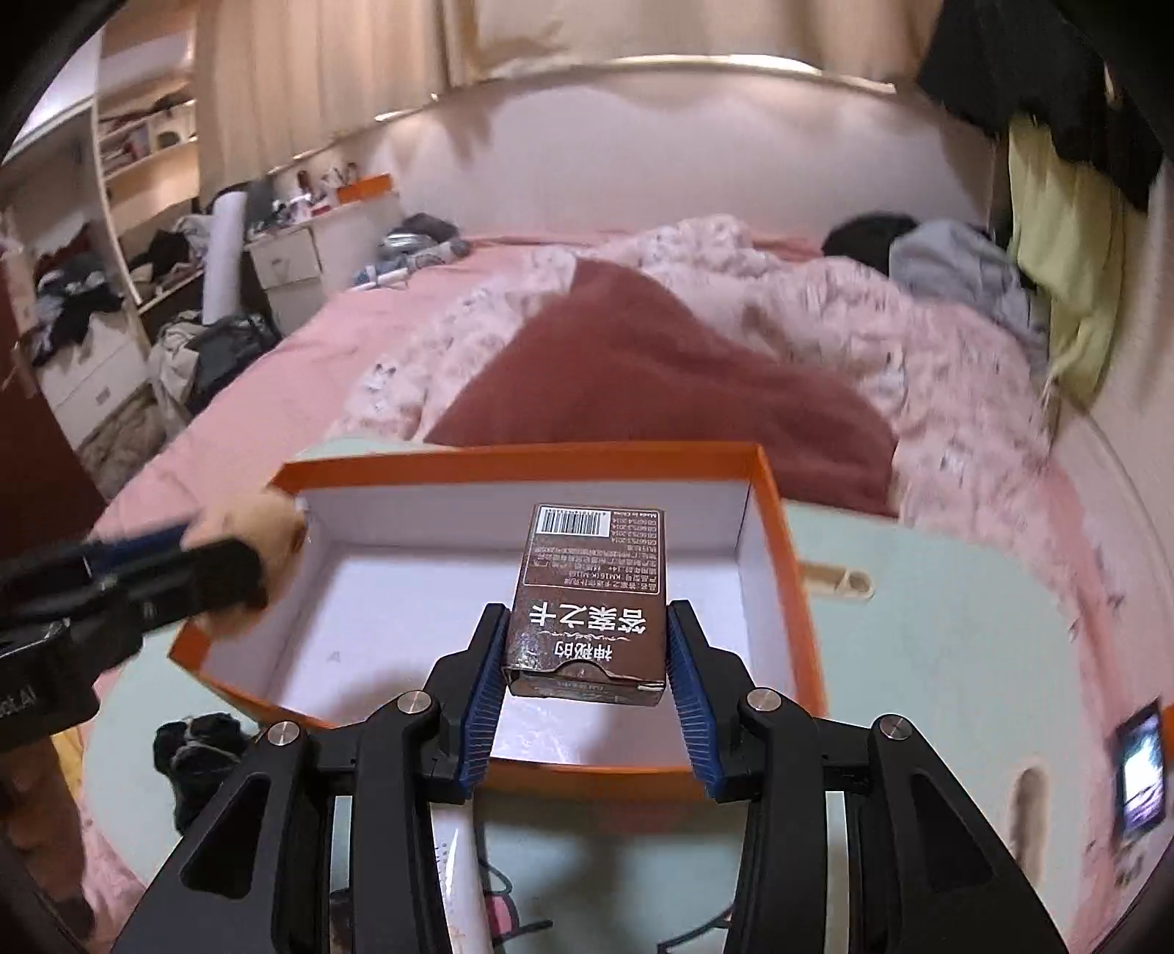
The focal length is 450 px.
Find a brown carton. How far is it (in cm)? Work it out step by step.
Position in the image: (591, 609)
Endpoints: (513, 601), (665, 607)
Span in pixels = √((665 - 513)² + (607 - 601)²) = 152 px
Physical span ≈ 3.9 cm
Depth = focal length · physical span / span in pixels = 450 · 3.9 / 152 = 11.5 cm
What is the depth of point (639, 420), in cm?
26.9
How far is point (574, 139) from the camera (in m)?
0.961
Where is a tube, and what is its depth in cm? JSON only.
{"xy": [459, 865], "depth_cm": 11.8}
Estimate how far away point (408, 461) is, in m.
0.198
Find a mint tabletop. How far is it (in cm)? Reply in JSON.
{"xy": [954, 624], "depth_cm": 16.9}
